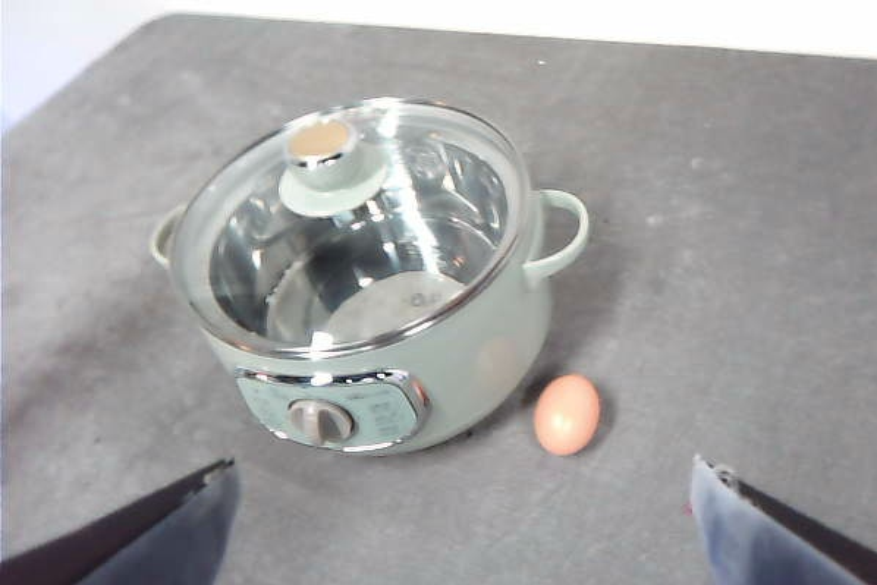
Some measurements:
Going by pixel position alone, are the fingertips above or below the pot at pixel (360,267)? Below.
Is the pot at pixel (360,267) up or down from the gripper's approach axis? Down.
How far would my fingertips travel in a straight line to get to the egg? 0.309 meters.
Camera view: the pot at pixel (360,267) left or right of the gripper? Left.
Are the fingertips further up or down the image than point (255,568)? Up.
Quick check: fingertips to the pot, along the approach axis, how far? 0.415 meters.
